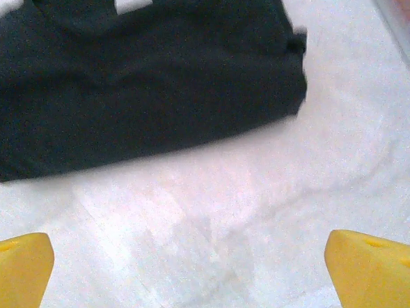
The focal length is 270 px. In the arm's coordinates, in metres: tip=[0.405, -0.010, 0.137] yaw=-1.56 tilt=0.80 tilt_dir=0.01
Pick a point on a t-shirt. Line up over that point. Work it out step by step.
T-shirt: pixel (139, 79)
Spot straight below the gripper: (188, 242)
Offset right in the image ~ -0.032 m
Offset up in the image ~ 0.103 m
Image right, in the arm's axes = (cos(yaw), sin(yaw)) = (cos(-1.56), sin(-1.56)) = (0.011, -1.000)
Image up, in the arm's axes = (-sin(yaw), cos(yaw)) = (1.000, 0.011)
Move = offset right * image right + offset up * image up = -0.032 * (0.011, -1.000) + 0.103 * (1.000, 0.011) = (0.103, 0.033) m
New position = tip + move = (0.405, -0.010) + (0.103, 0.033) = (0.508, 0.023) m
Distance to move = sqrt(0.103**2 + 0.033**2) = 0.108 m
Lined up to begin with (within 0.02 m)? 0.108 >= 0.02, so no
